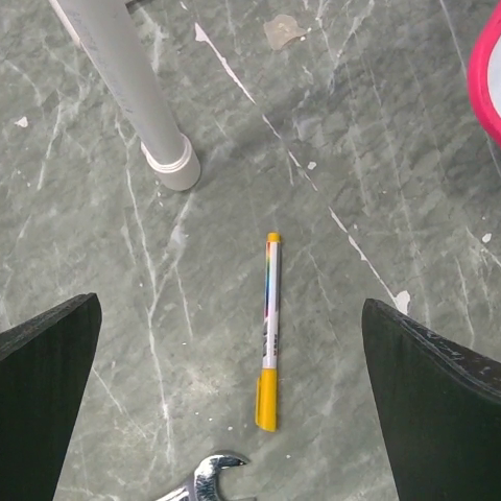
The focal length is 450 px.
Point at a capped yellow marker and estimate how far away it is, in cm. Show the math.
Position in the image: (269, 332)
Edge pixels: (266, 430), (270, 232)
Size in pixels = √((270 - 266)² + (430 - 232)²) = 198 px
Real size ≈ 14.2 cm
Distance = focal length · real size / size in pixels = 450 · 14.2 / 198 = 32.3 cm
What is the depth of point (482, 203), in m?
0.341
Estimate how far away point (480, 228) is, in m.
0.336
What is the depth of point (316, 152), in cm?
36.4
